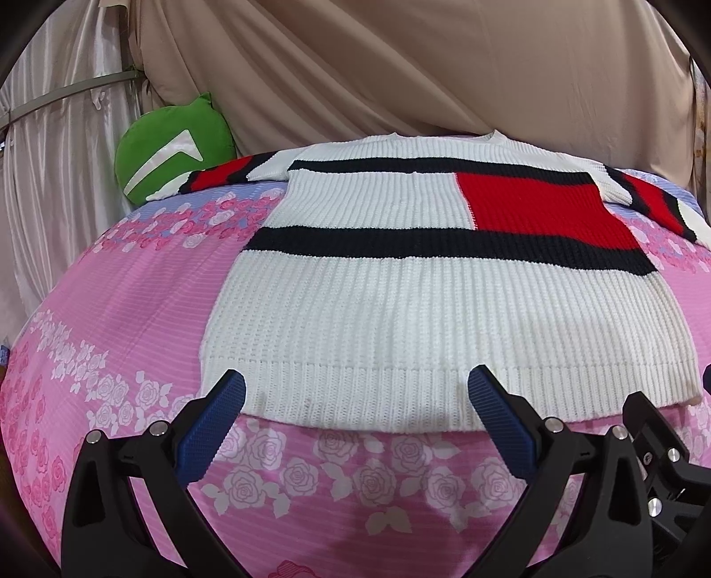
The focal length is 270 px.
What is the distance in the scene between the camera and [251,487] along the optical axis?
0.356ft

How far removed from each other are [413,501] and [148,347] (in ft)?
0.772

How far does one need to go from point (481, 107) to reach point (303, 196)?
36.9cm

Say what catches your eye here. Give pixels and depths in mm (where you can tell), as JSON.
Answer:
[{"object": "pink rose-print sheet", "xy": [111, 311]}, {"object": "green cushion", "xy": [173, 151], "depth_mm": 484}, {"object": "white knit sweater", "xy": [445, 311], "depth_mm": 166}]

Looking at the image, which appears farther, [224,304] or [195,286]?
[195,286]

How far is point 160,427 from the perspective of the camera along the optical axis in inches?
2.45

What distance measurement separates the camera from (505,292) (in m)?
0.168

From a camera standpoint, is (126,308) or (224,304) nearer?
(224,304)

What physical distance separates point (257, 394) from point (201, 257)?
19.5cm

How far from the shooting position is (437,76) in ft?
1.169

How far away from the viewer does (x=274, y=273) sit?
0.686 ft

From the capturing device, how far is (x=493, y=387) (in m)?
0.092

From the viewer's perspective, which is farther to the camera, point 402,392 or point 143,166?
point 143,166

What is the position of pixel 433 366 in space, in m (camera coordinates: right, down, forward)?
(0.042, 0.041, 0.143)

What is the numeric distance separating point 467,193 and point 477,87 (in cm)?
27.5

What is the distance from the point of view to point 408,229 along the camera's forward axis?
23.1 cm

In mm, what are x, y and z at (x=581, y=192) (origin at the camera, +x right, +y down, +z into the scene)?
(288, -127, 245)

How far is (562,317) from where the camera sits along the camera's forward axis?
0.145 metres
